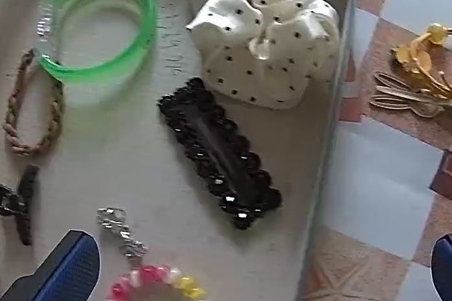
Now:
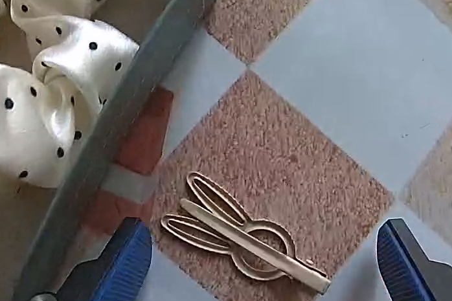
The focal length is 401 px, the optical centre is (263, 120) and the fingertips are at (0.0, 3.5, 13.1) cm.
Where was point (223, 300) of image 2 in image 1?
[416, 136]
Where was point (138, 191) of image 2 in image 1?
[349, 91]
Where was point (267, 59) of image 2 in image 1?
[385, 11]
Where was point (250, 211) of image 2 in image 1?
[411, 82]
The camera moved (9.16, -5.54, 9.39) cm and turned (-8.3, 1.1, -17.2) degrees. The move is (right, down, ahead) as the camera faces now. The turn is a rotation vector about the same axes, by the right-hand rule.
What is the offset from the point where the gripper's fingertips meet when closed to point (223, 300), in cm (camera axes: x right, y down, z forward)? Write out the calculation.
Same point in image 1: (416, 136)
Lens distortion: too large to triangulate
Estimated depth: about 12.0 cm
Right of the camera: about -1.3 cm
Down from the camera: about 5.8 cm
Offset = (right, down, depth) - fingertips = (-1.3, 5.8, 12.0) - (0.0, 3.5, 13.1) = (-1.3, 2.3, -1.1) cm
If I closed now, would that point be between the fingertips? no
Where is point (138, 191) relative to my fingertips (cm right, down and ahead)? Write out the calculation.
Same point in image 1: (349, 91)
Lens distortion: small
With the camera's turn undone = (349, 91) rotated by (8.3, -1.1, 17.2) degrees = (356, 59)
Disparity in x = 356 - 138 = 218 px
Pixels from centre = 356 - 263 = 93 px
Depth = (focal length * move right - pixels from centre * move ahead) / disparity = (401 * 9.16 - 93 * 9.39) / 218 = (3673.16 - 873.27) / 218 = 2799.89 / 218 = 12.8 cm
Right of the camera: about -4.2 cm
Down from the camera: about 2.4 cm
Offset = (right, down, depth) - fingertips = (-4.2, 2.4, 12.8) - (0.0, 3.5, 13.1) = (-4.2, -1.1, -0.3) cm
If I closed now, would that point be between the fingertips? maybe
